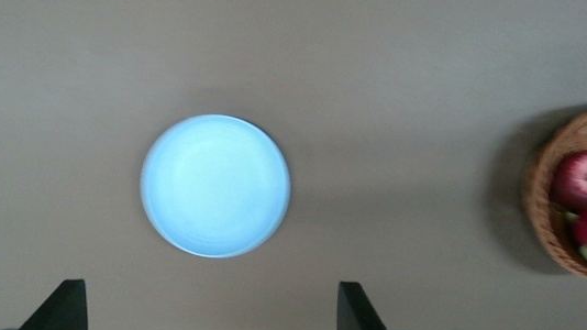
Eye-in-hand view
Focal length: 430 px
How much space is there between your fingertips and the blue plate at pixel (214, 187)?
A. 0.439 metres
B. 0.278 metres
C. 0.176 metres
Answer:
A
